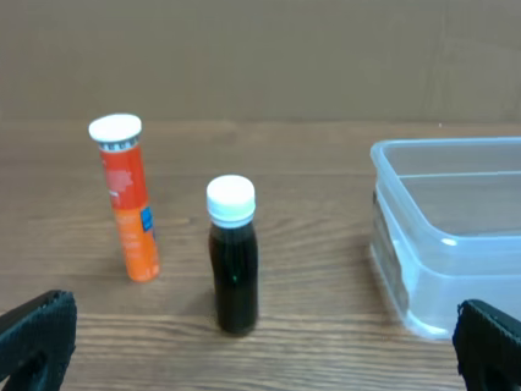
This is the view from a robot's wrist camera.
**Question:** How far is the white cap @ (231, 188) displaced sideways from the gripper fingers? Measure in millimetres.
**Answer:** left 20 mm

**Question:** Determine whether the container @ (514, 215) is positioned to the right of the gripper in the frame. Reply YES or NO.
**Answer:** YES

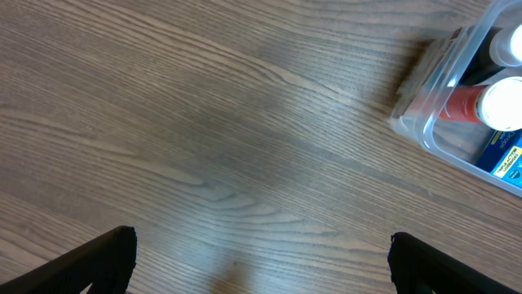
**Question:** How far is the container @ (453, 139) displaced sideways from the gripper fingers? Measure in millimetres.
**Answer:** right 226 mm

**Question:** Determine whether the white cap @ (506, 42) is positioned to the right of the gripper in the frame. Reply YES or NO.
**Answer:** YES

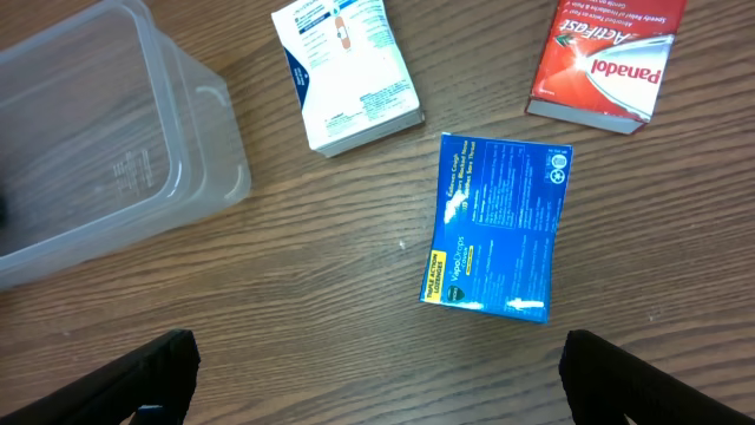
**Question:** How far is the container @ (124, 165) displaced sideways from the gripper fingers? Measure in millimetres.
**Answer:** left 226 mm

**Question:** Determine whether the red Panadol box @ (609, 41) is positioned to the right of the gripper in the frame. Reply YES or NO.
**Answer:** YES

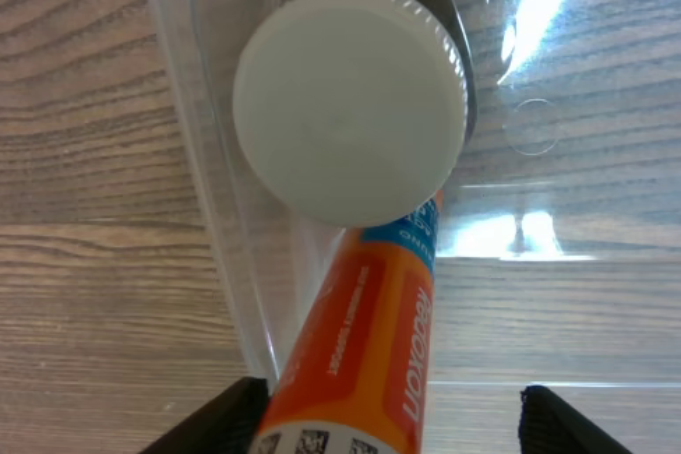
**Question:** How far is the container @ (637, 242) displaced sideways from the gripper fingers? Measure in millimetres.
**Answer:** right 100 mm

